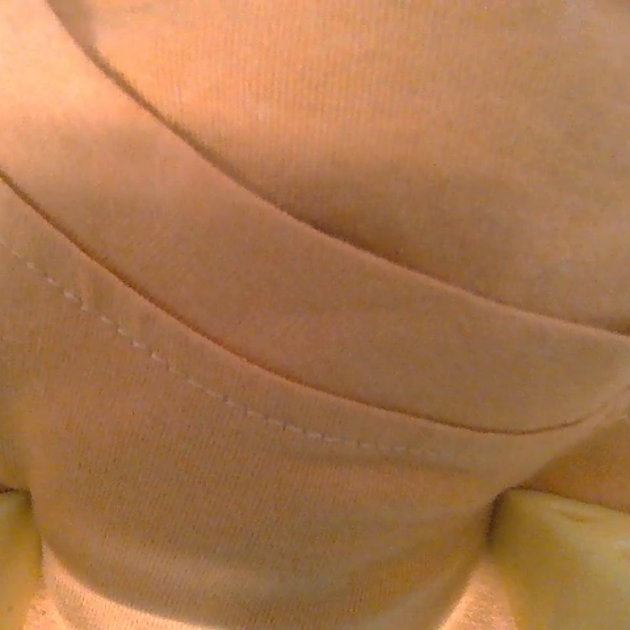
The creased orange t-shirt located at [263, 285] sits 49 mm from the gripper's fingertips.
